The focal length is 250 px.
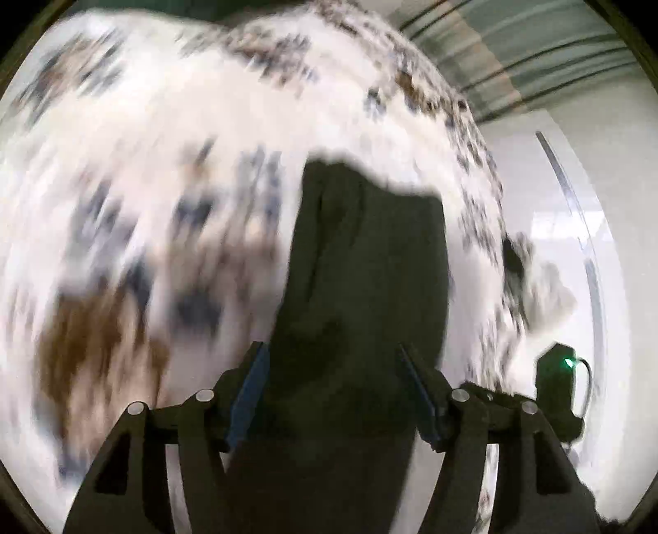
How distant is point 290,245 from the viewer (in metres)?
0.248

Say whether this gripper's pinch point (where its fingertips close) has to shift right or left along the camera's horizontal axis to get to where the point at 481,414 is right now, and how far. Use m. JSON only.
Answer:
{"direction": "right", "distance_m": 0.050}

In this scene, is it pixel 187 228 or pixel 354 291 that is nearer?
pixel 187 228

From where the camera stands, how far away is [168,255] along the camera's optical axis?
0.576 feet

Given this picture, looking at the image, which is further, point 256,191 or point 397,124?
point 397,124

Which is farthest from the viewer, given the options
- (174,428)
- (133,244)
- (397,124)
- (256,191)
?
(397,124)

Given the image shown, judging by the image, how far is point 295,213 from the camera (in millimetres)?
258

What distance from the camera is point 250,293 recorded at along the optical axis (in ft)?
0.710

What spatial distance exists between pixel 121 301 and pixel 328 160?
27.7cm

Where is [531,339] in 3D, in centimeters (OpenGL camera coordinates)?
(63.8, -19.3, -60.2)

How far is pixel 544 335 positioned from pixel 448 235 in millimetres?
542

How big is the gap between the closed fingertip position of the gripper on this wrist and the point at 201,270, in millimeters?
131

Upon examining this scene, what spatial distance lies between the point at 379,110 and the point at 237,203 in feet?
1.111

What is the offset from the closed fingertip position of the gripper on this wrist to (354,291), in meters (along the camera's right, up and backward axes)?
(0.025, 0.022, -0.134)

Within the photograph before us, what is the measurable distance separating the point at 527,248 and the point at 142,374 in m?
0.812

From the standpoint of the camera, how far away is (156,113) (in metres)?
0.169

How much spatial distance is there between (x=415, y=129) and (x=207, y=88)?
404 millimetres

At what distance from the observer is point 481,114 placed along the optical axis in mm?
999

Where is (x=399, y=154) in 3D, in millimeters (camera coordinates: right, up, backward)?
(121, 218, -393)

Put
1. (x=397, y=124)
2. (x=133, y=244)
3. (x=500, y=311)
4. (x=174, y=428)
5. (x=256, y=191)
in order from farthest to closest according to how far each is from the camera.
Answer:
(x=500, y=311)
(x=397, y=124)
(x=256, y=191)
(x=133, y=244)
(x=174, y=428)

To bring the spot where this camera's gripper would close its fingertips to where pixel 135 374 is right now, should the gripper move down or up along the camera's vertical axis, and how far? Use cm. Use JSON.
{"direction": "down", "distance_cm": 4.0}

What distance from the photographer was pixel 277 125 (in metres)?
0.259

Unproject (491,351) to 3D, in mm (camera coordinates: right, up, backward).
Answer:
(346, -156, -452)

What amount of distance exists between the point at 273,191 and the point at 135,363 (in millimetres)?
207

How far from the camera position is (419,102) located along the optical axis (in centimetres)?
47.4

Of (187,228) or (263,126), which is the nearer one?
(187,228)

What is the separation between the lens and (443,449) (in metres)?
0.062
